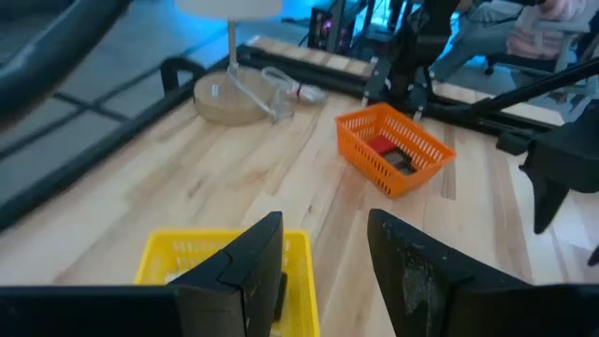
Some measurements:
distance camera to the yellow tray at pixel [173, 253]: 31.1 centimetres
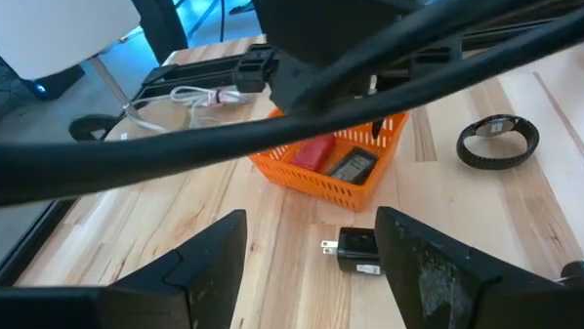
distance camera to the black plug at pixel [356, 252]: 26.1 centimetres
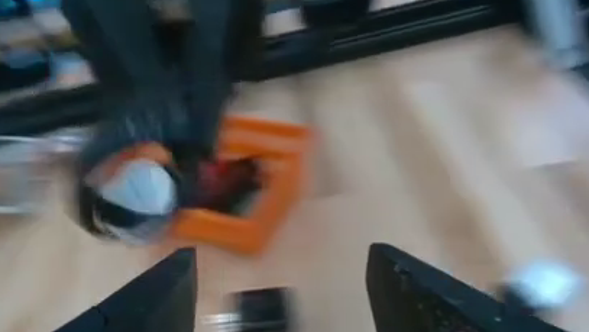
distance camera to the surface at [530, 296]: 27.8 centimetres
